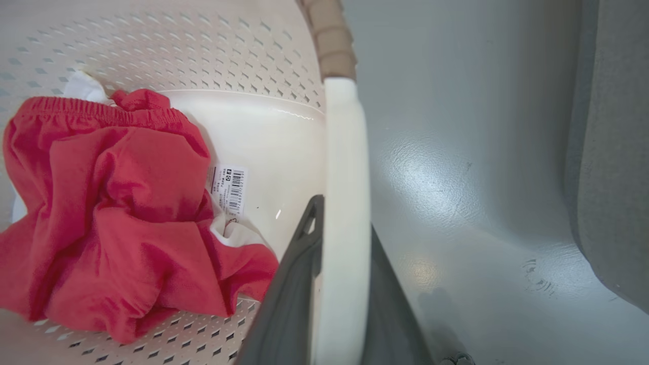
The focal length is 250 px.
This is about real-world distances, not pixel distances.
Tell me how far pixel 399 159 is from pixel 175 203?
0.902 ft

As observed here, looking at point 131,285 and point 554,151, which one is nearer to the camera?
point 131,285

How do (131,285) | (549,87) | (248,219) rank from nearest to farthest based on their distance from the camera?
(131,285), (248,219), (549,87)

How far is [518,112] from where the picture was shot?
306mm

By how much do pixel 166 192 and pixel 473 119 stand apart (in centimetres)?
35.1

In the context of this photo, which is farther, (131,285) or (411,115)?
(411,115)

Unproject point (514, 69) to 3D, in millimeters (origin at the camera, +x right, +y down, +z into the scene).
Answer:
(242, -142, 305)

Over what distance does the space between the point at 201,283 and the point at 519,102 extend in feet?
1.297

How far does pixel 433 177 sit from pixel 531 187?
11.8 centimetres

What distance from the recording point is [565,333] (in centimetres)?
30.7

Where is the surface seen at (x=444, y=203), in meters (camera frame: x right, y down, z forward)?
(0.164, 0.029, 0.335)

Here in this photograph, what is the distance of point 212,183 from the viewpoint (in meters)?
0.219

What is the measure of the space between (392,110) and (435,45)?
101 mm

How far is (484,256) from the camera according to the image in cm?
32.7

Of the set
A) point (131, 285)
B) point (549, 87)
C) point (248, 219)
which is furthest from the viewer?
point (549, 87)

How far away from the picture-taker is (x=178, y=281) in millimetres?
164

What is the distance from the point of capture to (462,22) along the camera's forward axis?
0.320m

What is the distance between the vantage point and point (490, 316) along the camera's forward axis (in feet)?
1.081

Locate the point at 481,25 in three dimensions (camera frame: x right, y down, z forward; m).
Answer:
(0.206, -0.204, 0.314)

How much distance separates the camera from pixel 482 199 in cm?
32.4

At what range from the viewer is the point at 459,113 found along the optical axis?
32.5cm

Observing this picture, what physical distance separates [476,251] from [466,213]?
0.052 meters

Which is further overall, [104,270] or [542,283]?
[542,283]
